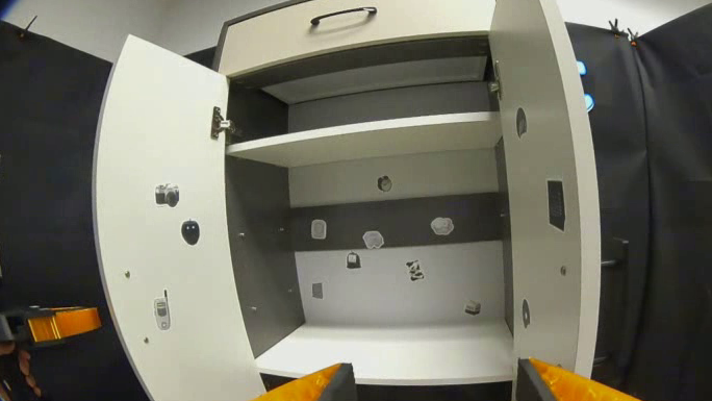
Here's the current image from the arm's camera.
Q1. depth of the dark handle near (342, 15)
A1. ~475 mm

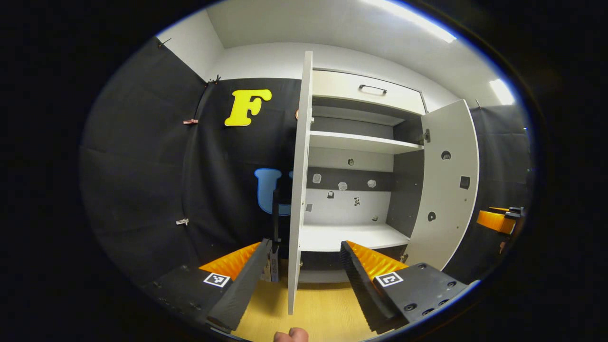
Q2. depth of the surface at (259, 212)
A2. ~731 mm

